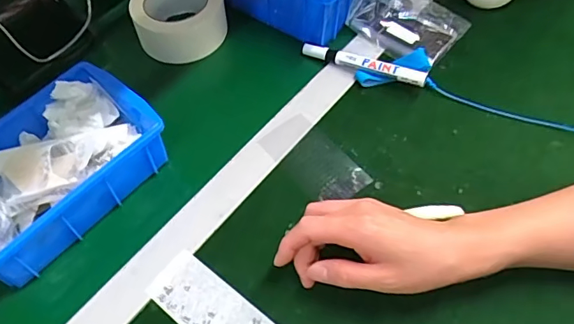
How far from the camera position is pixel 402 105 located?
0.511 m

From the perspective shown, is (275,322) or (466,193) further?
(466,193)

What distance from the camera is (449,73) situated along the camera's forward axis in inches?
21.38

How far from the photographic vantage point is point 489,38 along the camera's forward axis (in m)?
0.562

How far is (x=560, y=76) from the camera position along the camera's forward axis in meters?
0.536

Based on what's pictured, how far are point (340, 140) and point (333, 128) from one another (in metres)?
0.017

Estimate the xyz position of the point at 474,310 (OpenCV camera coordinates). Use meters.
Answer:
(0.149, 0.118, 0.396)

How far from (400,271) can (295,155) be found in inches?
6.60

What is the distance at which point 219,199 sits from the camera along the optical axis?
1.486 ft

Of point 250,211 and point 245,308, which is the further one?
point 250,211

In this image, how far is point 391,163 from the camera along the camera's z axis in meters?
0.474

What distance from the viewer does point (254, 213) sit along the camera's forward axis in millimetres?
449

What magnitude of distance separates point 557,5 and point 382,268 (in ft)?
1.398

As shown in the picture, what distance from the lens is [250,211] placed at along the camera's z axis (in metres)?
0.449

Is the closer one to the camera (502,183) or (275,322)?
(275,322)

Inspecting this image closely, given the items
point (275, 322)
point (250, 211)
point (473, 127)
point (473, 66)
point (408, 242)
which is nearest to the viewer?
point (408, 242)

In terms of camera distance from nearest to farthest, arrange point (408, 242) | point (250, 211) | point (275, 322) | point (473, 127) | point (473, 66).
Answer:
point (408, 242), point (275, 322), point (250, 211), point (473, 127), point (473, 66)

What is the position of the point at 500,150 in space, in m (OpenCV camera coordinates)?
(0.209, -0.012, 0.483)

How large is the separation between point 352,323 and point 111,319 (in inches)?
7.99

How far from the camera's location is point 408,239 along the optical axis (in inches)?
14.13

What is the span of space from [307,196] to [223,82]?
230 millimetres

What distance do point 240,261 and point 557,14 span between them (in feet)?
1.535

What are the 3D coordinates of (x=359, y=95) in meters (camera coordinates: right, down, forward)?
(0.078, -0.073, 0.522)
